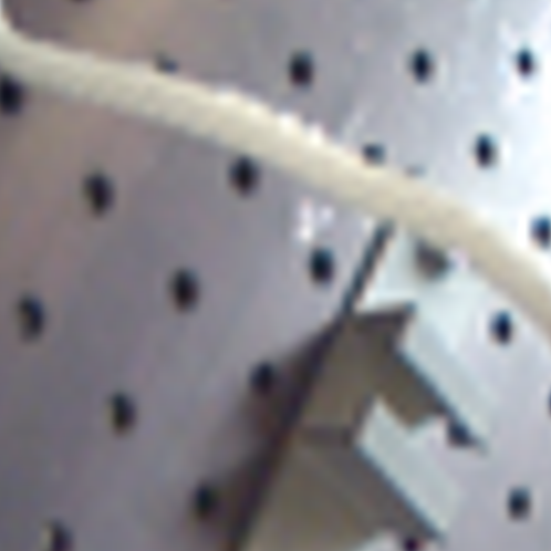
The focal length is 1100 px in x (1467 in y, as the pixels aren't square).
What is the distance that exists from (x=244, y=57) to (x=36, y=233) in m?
0.057

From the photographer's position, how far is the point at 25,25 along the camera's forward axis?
22.3 cm

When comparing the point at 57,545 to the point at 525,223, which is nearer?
the point at 57,545

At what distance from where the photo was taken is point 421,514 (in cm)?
23.0

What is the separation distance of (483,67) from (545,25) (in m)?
0.025

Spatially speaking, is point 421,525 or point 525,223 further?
point 525,223

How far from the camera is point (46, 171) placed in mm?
223

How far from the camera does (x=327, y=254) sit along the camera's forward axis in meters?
0.257

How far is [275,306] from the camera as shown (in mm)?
246

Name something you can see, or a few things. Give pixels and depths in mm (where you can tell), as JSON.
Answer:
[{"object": "cable", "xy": [233, 129]}, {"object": "metal clip", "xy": [358, 483], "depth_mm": 237}]

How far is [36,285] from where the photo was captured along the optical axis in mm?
221

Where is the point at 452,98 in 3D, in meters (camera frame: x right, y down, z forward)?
(0.044, -0.034, 0.274)

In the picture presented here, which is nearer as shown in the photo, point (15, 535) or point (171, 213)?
point (15, 535)

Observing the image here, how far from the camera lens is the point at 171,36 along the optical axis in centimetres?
23.8

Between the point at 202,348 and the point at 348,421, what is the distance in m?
0.034

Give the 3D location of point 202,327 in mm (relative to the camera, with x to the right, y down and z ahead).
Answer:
(-16, 8, 238)

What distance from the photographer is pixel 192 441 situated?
23.5cm
